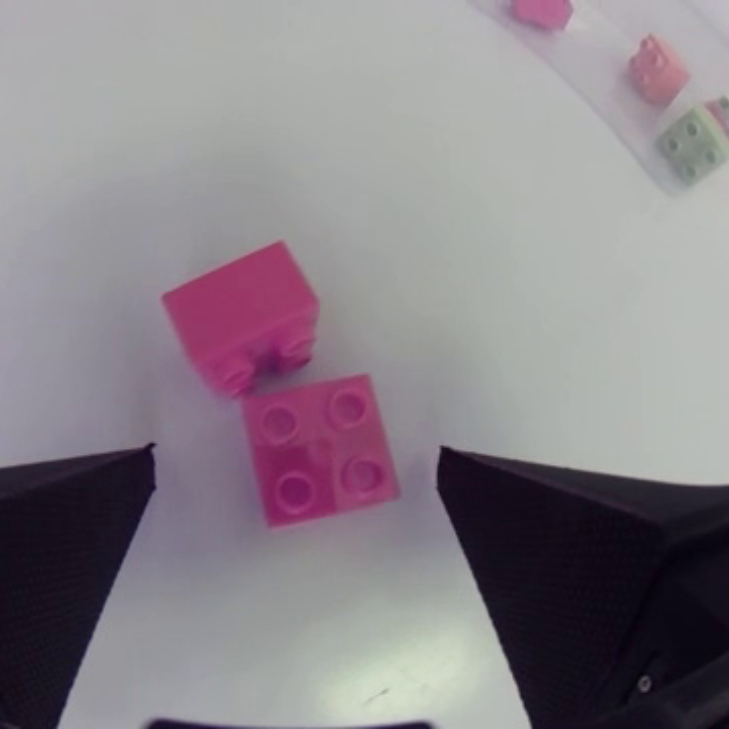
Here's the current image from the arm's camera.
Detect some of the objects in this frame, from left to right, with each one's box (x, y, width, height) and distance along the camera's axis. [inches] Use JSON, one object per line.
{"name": "pink toy brick", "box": [162, 241, 156, 156], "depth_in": 3.9}
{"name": "pink toy brick", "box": [243, 375, 156, 151], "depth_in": 4.1}

